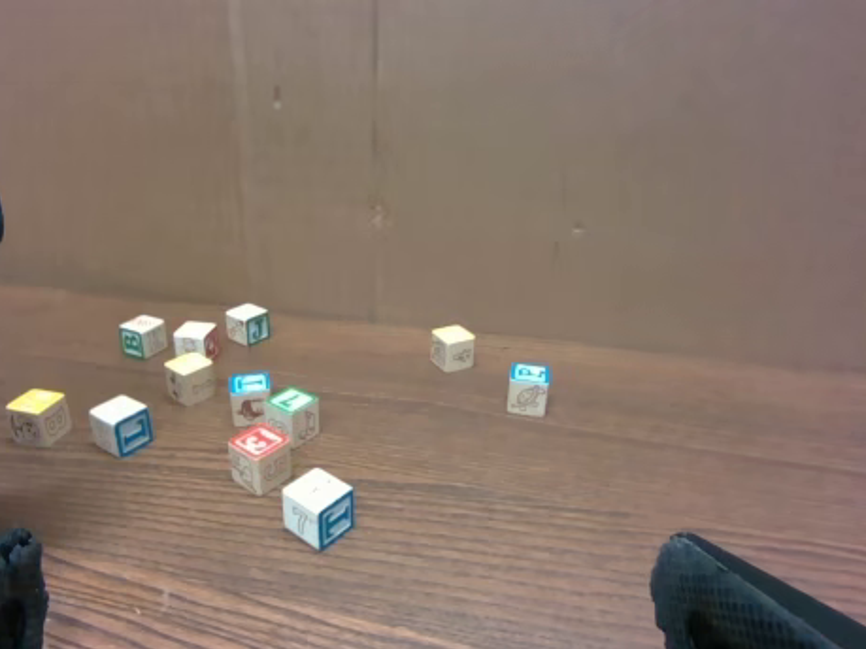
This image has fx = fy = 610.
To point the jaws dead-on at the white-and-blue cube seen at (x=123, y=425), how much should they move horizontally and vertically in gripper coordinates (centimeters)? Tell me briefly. The gripper should go 17 centimeters left and 17 centimeters down.
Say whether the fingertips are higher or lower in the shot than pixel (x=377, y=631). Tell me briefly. In the shot, the fingertips appear higher than pixel (x=377, y=631).
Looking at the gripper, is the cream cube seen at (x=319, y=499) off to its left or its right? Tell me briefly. I'm going with left.
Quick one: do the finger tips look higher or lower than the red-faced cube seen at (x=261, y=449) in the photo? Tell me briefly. In the photo, the finger tips appear lower than the red-faced cube seen at (x=261, y=449).
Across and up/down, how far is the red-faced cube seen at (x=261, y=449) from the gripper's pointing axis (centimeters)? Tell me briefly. Move the gripper 7 centimeters left and 16 centimeters down.
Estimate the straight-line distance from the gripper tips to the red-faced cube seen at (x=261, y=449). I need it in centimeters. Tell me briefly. The gap is 31 centimeters.
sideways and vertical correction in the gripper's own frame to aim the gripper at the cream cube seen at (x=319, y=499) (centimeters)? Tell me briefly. It's 3 centimeters left and 16 centimeters down.
